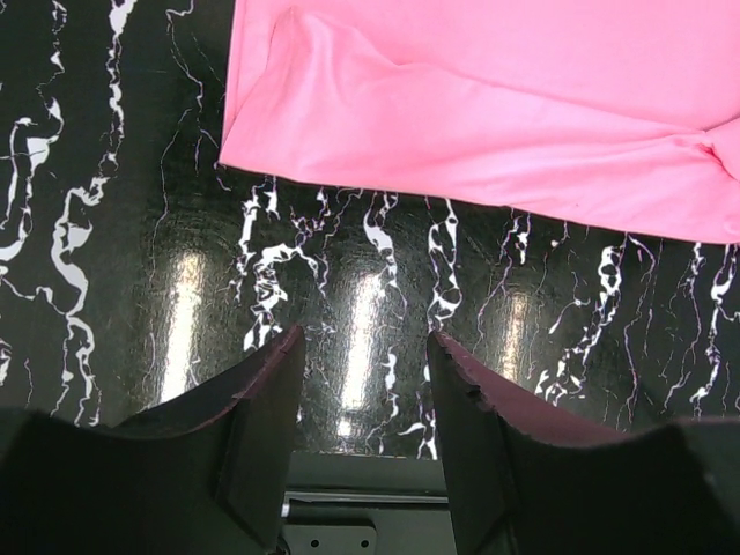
The spot at pixel x=504, y=464 is how far from the camera, in centimetres? Leave out the unit.
Answer: 6.7
Is the pink hem @ x=486, y=127 more distant from the camera than 20 cm?
Answer: Yep.
what is distance between the pink hem @ x=486, y=127 and the spot at pixel x=581, y=525
Report lengths in centimetres. Leave out the unit.
Answer: 36.2
Need to know the nearer one: the spot at pixel x=479, y=19 or the spot at pixel x=581, y=525.
Answer: spot at pixel x=581, y=525
What's the camera's distance to the spot at pixel x=711, y=145, in centimetres? Leave out the unit.
Answer: 41.8
